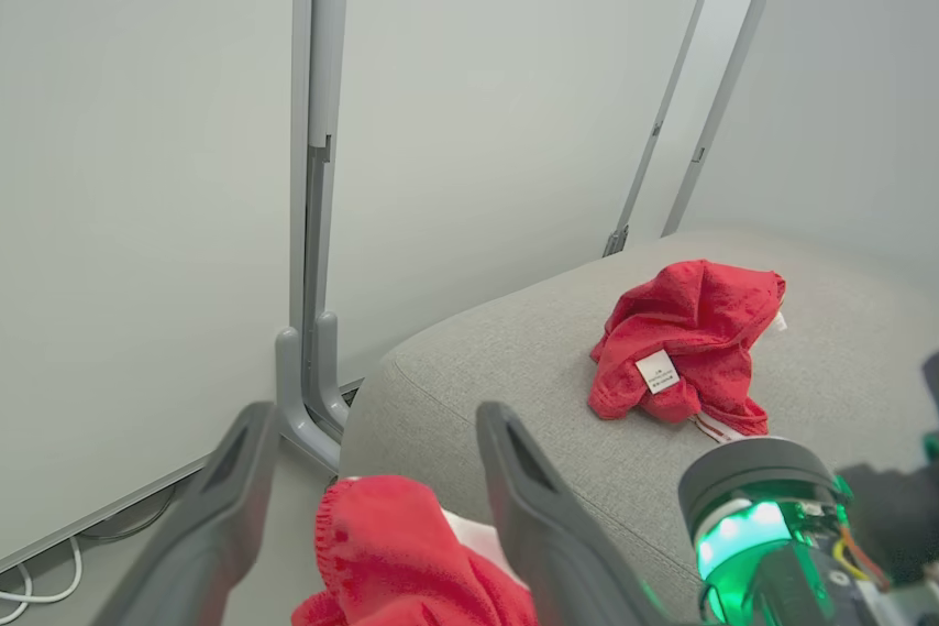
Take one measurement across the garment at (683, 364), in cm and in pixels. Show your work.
Actual size ≈ 13.3 cm
Edge pixels: (677, 422), (695, 261)
Apparent size = √((695 − 677)² + (422 − 261)²) = 162 px
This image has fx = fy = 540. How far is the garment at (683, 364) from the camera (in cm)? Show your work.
Depth = focal length × actual size ÷ apparent size = 540 × 13.3 ÷ 162 = 44.3 cm
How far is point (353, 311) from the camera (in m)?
0.871
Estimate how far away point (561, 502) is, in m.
0.075
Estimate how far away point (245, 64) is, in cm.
55.5
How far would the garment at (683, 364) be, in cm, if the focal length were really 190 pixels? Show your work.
Depth = focal length × actual size ÷ apparent size = 190 × 13.3 ÷ 162 = 15.6 cm
